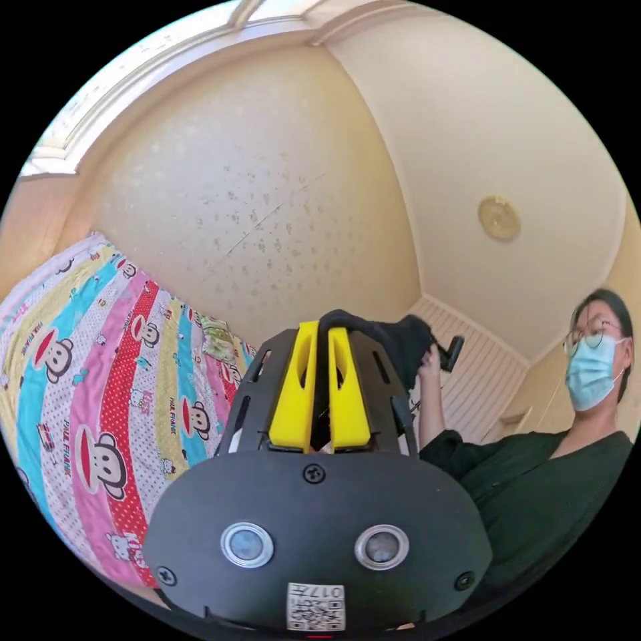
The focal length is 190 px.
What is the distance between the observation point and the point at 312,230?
1.616 metres

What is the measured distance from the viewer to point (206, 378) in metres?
1.007

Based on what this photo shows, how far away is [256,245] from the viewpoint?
1.445 metres

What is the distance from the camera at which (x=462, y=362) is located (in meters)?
2.488

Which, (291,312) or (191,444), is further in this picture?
(291,312)

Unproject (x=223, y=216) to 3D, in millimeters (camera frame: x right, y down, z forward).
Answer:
(-767, -847, 1177)

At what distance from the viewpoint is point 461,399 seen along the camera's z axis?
2235mm

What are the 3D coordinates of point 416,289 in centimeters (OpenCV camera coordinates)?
(165.3, -67.0, 305.7)

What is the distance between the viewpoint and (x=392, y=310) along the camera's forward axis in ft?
9.800

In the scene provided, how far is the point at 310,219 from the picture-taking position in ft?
5.057

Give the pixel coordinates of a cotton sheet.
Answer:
(100,400)

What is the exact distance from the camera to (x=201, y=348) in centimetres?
117.4

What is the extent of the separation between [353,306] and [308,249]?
102.2cm

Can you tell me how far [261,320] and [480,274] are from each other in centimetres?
276.6

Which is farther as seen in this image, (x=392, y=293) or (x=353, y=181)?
(x=392, y=293)

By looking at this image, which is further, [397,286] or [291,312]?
[397,286]

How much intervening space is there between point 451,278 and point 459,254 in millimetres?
506

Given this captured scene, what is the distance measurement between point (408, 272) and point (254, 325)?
235.1cm
